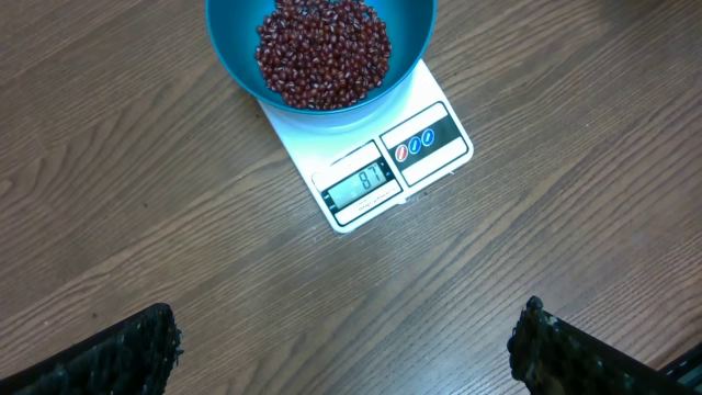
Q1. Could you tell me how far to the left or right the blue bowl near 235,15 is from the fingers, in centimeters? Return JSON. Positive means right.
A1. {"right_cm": -10}

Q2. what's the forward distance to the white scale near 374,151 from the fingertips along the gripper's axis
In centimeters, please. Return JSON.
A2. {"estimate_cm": 25}

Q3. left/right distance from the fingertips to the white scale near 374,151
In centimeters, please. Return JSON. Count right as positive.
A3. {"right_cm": 2}

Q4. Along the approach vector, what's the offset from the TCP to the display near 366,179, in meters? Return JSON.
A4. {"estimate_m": 0.24}

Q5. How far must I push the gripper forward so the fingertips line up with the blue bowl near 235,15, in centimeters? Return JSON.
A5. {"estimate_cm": 25}

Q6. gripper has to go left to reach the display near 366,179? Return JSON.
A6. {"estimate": false}

